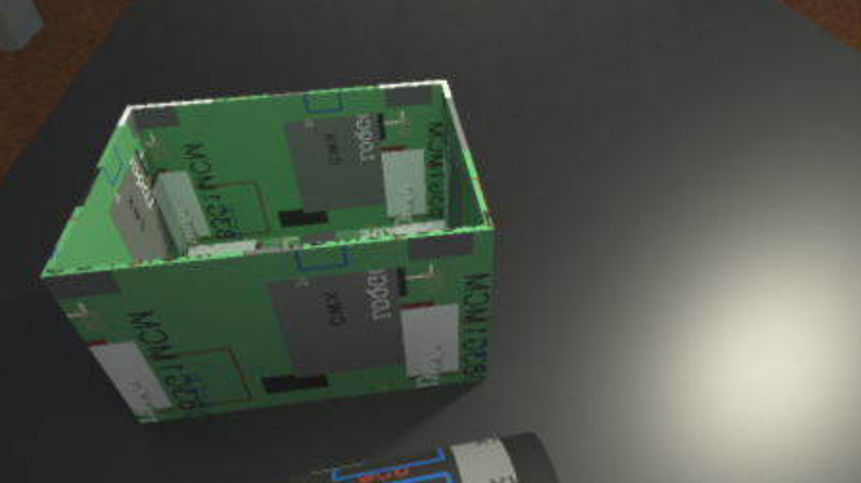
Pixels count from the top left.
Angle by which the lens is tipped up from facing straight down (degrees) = 49°
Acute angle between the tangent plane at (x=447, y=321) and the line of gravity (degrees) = 0°
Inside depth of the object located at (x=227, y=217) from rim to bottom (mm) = 107 millimetres
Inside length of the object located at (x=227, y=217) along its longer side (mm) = 183 millimetres
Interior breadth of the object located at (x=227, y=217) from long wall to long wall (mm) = 139 millimetres
